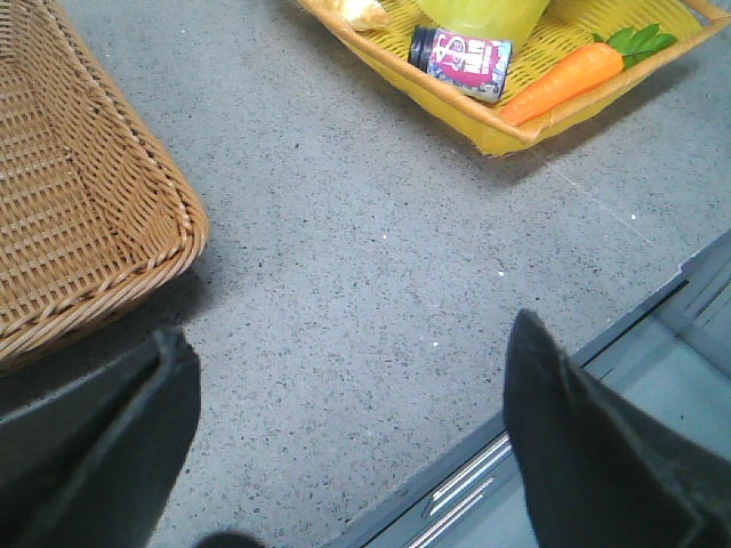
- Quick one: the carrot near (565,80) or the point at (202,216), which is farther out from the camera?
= carrot near (565,80)
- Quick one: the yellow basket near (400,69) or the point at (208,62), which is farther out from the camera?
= point at (208,62)
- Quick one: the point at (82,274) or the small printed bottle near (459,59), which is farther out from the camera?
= small printed bottle near (459,59)
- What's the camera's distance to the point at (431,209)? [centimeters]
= 39.6
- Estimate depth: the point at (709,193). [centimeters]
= 42.5
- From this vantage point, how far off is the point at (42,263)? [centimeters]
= 32.7
